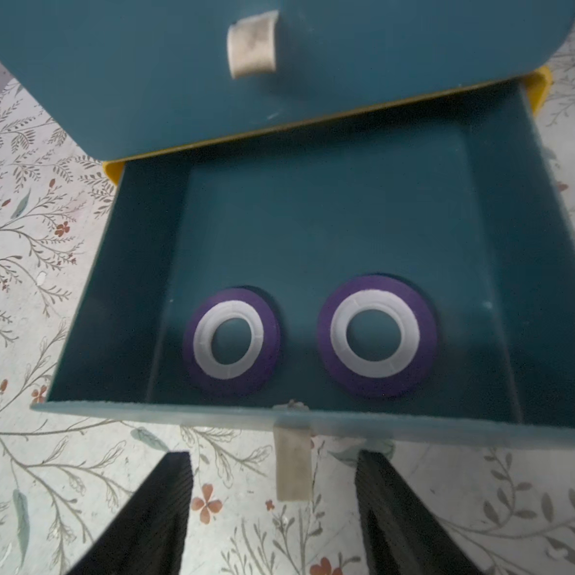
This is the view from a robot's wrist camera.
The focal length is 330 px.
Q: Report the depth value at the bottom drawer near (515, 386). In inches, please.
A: 5.4 inches
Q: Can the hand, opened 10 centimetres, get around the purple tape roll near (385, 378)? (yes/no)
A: yes
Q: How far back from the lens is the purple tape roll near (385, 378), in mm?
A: 150 millimetres
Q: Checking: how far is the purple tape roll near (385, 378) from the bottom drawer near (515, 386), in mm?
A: 52 millimetres
